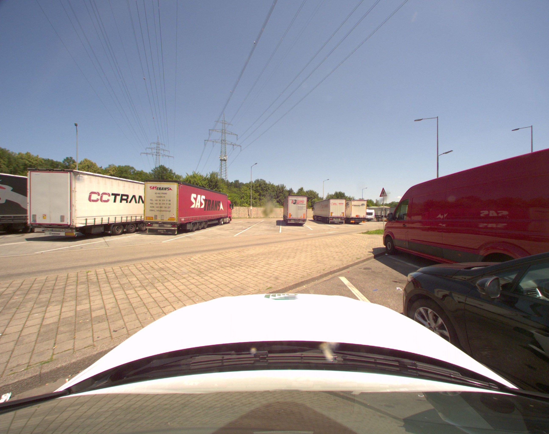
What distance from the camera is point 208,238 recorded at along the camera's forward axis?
14.1 metres

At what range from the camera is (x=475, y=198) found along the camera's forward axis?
4.23 metres

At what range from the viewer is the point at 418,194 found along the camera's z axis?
247 inches

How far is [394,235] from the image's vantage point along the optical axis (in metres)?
7.65

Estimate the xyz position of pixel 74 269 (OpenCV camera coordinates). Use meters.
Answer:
(-5.70, 1.49, 5.75)

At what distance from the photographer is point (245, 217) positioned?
47840mm

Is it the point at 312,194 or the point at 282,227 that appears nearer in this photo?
the point at 282,227

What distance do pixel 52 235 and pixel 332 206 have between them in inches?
1159

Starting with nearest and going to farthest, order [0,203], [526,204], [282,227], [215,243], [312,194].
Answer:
[526,204], [215,243], [0,203], [282,227], [312,194]

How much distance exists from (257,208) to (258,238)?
37.2 metres

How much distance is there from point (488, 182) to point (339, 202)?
93.5 feet

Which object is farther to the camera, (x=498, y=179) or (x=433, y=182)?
(x=433, y=182)

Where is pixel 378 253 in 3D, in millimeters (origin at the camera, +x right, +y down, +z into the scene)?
(3788, 1418, 7802)

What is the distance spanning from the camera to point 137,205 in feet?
54.0

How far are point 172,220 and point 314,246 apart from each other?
11129mm

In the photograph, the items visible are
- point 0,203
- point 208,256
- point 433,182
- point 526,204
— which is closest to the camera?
point 526,204

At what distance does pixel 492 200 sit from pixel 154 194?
17313 mm

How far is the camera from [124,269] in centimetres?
537

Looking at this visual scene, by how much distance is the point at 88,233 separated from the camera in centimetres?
1458

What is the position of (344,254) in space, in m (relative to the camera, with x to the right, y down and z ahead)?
(2.39, 1.38, 7.41)

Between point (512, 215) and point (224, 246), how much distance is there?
9390mm

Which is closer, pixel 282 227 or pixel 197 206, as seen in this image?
pixel 197 206

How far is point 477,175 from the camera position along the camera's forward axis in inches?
167
